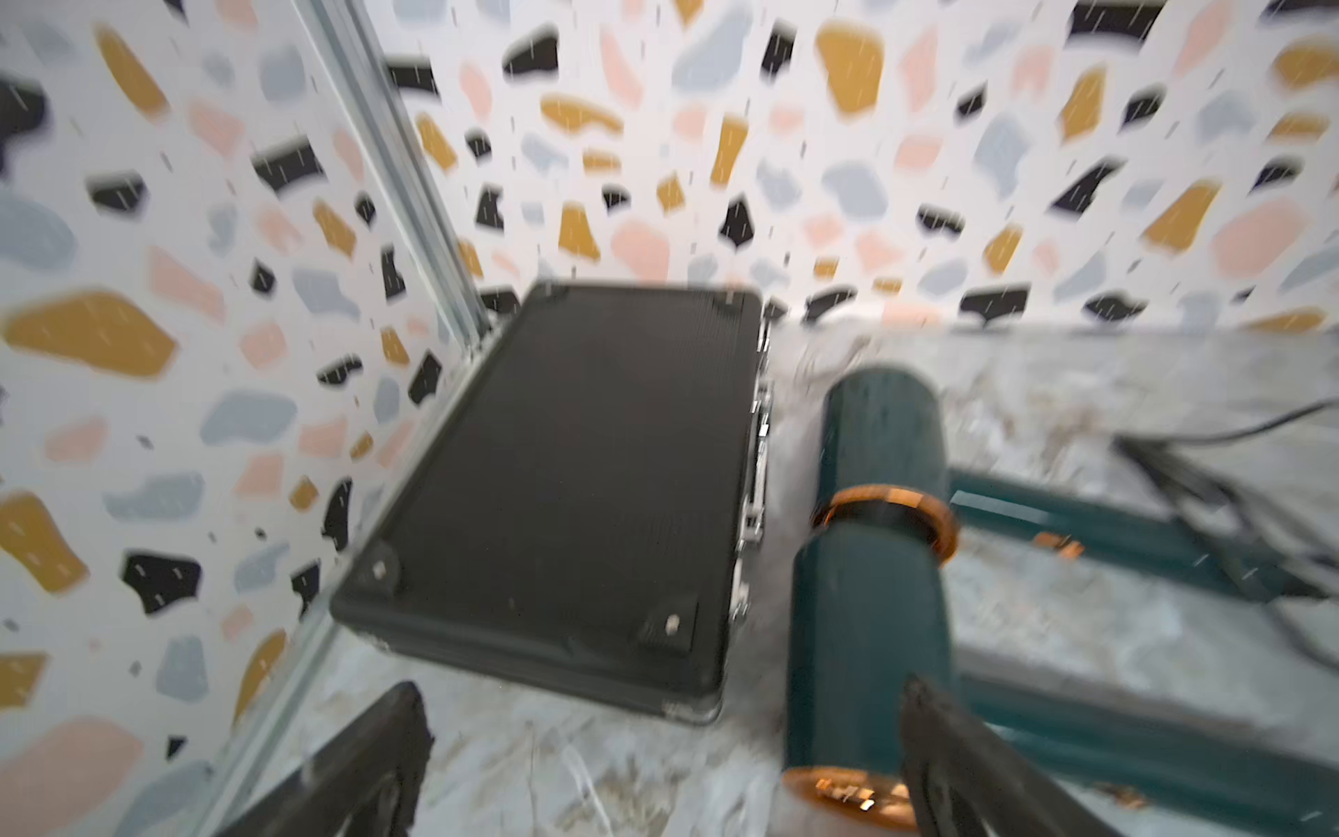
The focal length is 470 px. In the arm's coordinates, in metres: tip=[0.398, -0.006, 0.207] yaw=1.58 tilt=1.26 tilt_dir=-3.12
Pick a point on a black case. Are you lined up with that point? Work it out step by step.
Black case: pixel (565, 492)
Where the gripper would land if lowered vertically: (679, 809)
Offset right in the picture ≈ -0.061 m
Offset up in the picture ≈ 0.136 m
Picture right, in the arm's axes = (cos(yaw), sin(yaw)) = (cos(1.58), sin(1.58)) = (-0.009, 1.000)
Picture up, in the arm's axes = (-sin(yaw), cos(yaw)) = (-1.000, -0.009)
Move = offset right · picture right + offset up · picture up = -0.061 · (-0.009, 1.000) + 0.136 · (-1.000, -0.009) = (-0.135, -0.062) m
Goal = tip + move = (0.398, -0.006) + (-0.135, -0.062) = (0.263, -0.068) m
Length of the move = √((-0.135)² + (-0.062)²) = 0.149 m
Lined up (within 0.02 m)? 0.149 ≥ 0.02, so no
